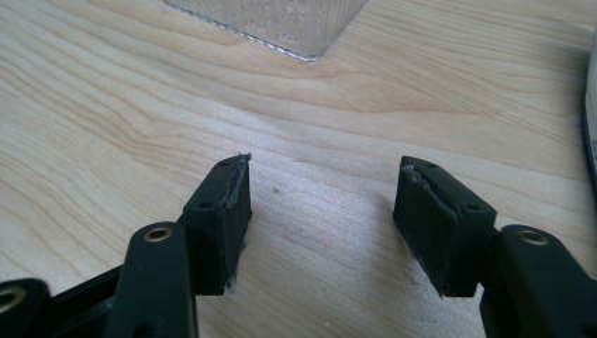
Please determine how far apart pixel [434, 120] and pixel [501, 182] are. [inches]
1.4

Measure how far pixel [470, 318] and pixel [227, 248] are from each other. [inches]
3.0

How far from pixel [573, 185] is pixel [249, 313] (inches)?
4.9

Depth reading at pixel [573, 185] (inches)?
4.5

Is pixel [249, 313] further back in the scene than pixel [227, 248]?
Yes

Pixel [470, 318] is how far from the camera (inches)?
3.6

Which one is closer up, pixel [501, 182] or pixel [539, 320]?
pixel [539, 320]

Along the viewing direction, how far away is pixel [434, 120] (inches)?
5.1

